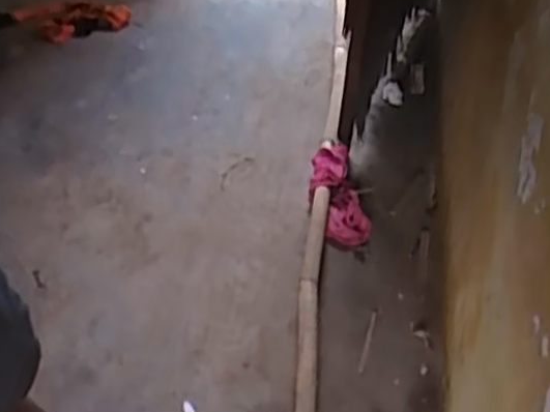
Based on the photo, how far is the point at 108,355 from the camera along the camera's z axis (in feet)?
5.413

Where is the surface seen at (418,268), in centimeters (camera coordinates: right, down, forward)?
(31.7, 13.8, 170.6)

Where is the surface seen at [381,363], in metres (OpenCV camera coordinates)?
(0.219, 0.324, 1.598)

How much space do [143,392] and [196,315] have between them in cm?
21.7

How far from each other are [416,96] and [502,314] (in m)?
1.058

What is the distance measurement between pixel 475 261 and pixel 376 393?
38.3 centimetres

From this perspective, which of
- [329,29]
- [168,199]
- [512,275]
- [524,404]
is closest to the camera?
[524,404]

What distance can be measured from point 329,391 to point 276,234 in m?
0.410

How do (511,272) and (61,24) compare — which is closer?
(511,272)

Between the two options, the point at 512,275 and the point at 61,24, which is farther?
the point at 61,24

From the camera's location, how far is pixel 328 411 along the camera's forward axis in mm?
1522

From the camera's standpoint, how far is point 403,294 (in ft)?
5.540

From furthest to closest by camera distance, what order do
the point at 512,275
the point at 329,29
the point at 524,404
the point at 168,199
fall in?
the point at 329,29 → the point at 168,199 → the point at 512,275 → the point at 524,404

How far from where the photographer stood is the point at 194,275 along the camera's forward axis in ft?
5.644

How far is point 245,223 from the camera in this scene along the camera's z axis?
1.731 meters

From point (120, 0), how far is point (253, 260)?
0.973m

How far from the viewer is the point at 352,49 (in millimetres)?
2052

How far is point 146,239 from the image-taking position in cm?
177.1

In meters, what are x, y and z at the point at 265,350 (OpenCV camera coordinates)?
(-0.018, 0.294, 1.604)

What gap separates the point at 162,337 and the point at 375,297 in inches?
18.27

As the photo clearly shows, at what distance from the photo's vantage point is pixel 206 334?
1.661m

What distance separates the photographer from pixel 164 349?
5.169 ft
